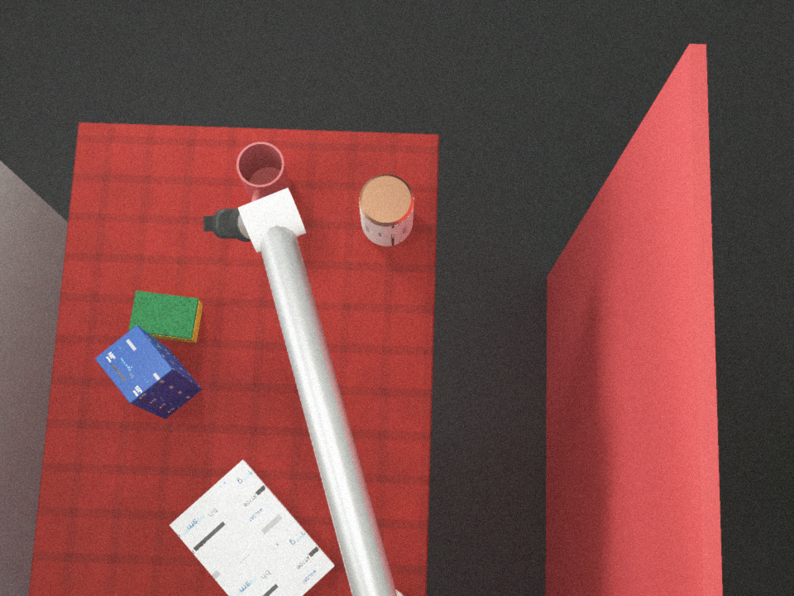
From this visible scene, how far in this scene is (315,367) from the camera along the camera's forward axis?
110.3 centimetres

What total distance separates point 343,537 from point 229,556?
400mm

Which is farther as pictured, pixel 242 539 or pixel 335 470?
pixel 242 539

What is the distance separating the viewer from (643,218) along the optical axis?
1.461m

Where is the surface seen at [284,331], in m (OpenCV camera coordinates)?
(-0.123, 0.036, 1.130)

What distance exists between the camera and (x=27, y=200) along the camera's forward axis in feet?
6.191

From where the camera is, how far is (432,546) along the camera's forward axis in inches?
90.45

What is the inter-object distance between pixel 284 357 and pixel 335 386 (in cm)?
37.2

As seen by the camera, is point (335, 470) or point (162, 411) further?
point (162, 411)

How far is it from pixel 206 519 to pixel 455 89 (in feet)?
4.717

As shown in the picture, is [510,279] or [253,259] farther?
[510,279]

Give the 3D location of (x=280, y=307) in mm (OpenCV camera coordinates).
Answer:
(-127, 10, 1135)

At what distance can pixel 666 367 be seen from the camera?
130.5 cm

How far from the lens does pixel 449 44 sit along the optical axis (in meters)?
2.551

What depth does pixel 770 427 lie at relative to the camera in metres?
2.353

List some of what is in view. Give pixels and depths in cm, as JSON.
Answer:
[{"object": "can", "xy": [386, 209], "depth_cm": 139.7}, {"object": "book", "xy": [251, 539], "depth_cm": 139.6}]

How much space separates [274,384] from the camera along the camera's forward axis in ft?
4.782

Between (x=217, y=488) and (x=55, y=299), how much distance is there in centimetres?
81.6
